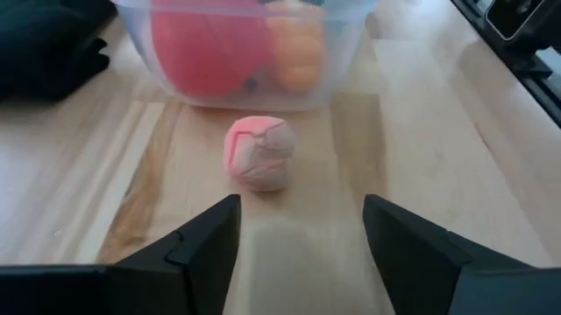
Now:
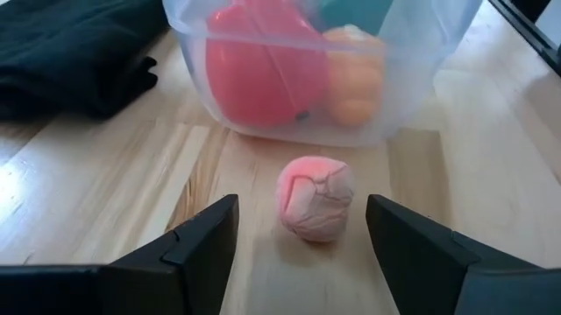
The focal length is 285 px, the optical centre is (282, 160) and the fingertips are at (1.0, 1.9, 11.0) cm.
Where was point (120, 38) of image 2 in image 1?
[64, 19]
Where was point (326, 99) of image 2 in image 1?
[270, 66]
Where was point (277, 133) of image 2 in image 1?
[227, 102]
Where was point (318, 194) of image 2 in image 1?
[258, 147]
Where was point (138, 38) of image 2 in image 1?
[84, 19]
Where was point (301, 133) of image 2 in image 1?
[252, 101]
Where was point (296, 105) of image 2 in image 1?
[242, 73]
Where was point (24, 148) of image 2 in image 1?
out of view
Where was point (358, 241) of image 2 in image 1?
[303, 190]
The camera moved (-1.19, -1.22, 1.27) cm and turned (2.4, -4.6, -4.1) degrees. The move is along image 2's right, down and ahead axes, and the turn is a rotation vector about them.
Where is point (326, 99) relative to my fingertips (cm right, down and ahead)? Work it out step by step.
Match in image 1: (270, 66)
Lens distortion: small
Without the rotation = (270, 66) rotated by (-2.4, 4.6, 4.1) degrees = (299, 79)
Parallax in x = 299 - 326 = -27 px
Pixels from centre = 299 - 282 = 17 px
Depth = (focal length × move right - pixels from centre × move ahead) / parallax = (285 × (-1.19) - 17 × 1.27) / (-27) = (-339.15 - 21.59) / (-27) = -360.74 / (-27) = 13.4 cm
Right of the camera = (x - centre x) × depth / focal length = (326 - 282) × 13.4 / 285 = 2.1 cm
Down from the camera = (y - centre y) × depth / focal length = (99 - 160) × 13.4 / 285 = -2.9 cm
From the fingertips = (right, down, depth) - fingertips = (2.1, -2.9, 13.4) - (1.0, 1.9, 11.0) = (1.1, -4.8, 2.4) cm
Between the fingers? no
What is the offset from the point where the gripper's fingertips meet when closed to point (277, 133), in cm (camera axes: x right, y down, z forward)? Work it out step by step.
Match in image 1: (227, 102)
Lens distortion: small
Without the rotation = (227, 102) rotated by (-2.4, 4.6, 4.1) degrees = (254, 112)
Parallax in x = 254 - 277 = -23 px
Pixels from centre = 254 - 282 = -28 px
Depth = (focal length × move right - pixels from centre × move ahead) / parallax = (285 × (-1.19) - (-28) × 1.27) / (-23) = (-339.15 - (-35.56)) / (-23) = -303.59 / (-23) = 13.2 cm
Right of the camera = (x - centre x) × depth / focal length = (277 - 282) × 13.2 / 285 = -0.2 cm
Down from the camera = (y - centre y) × depth / focal length = (133 - 160) × 13.2 / 285 = -1.3 cm
From the fingertips = (right, down, depth) - fingertips = (-0.2, -1.3, 13.2) - (1.0, 1.9, 11.0) = (-1.2, -3.2, 2.2) cm
Between the fingers? no
